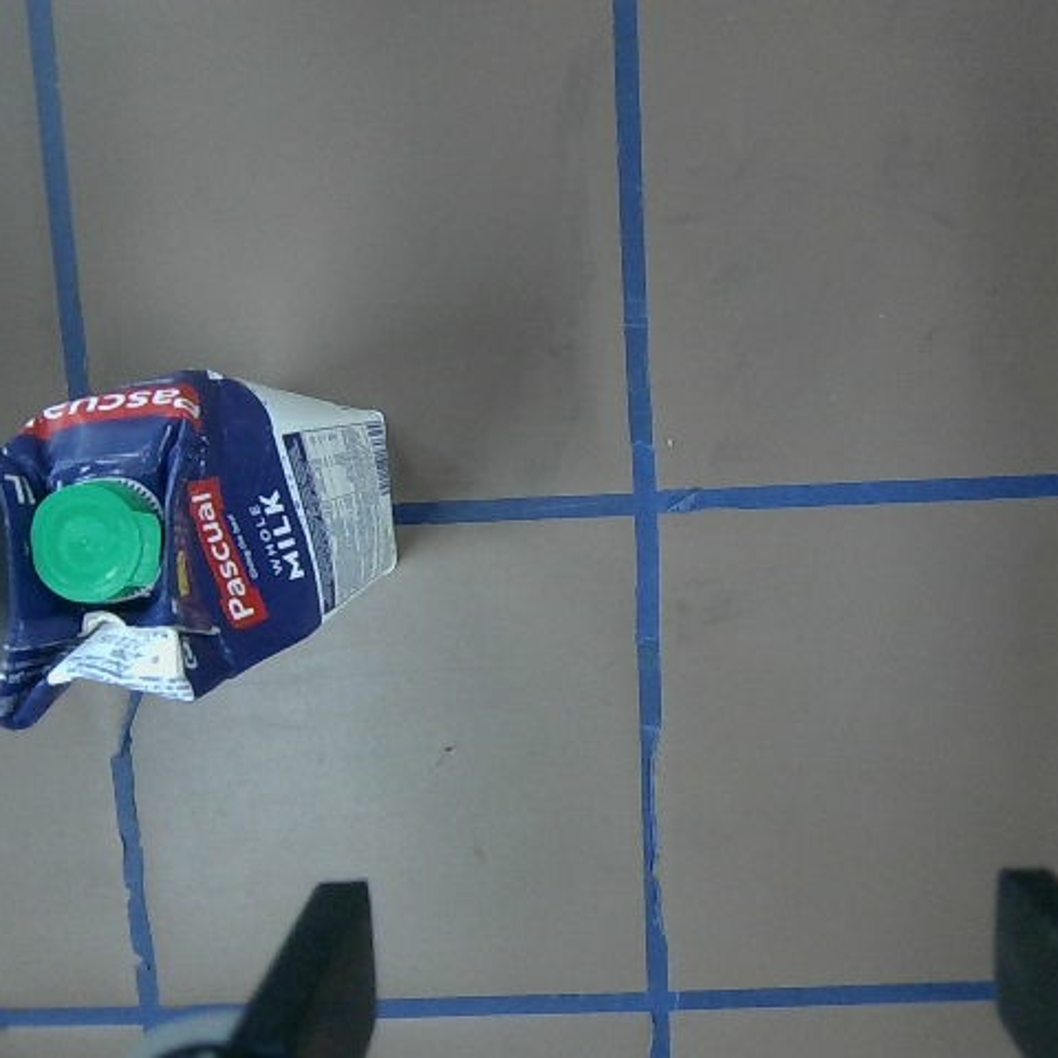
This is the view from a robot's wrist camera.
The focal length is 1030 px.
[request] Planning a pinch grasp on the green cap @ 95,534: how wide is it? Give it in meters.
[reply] 0.032 meters, roughly.
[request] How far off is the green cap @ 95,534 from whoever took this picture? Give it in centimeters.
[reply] Around 26.0 centimeters.
